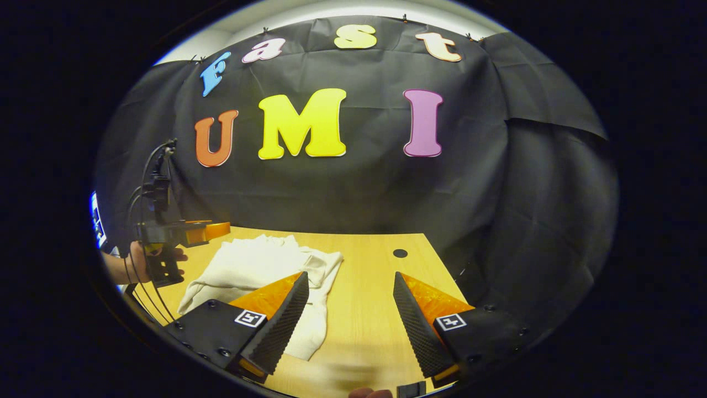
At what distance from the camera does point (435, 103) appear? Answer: 53 cm
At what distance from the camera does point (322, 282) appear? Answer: 45 cm
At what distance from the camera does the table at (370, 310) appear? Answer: 36 cm
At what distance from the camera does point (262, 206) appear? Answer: 71 cm
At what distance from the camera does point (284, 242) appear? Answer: 64 cm
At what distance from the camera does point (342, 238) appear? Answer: 70 cm
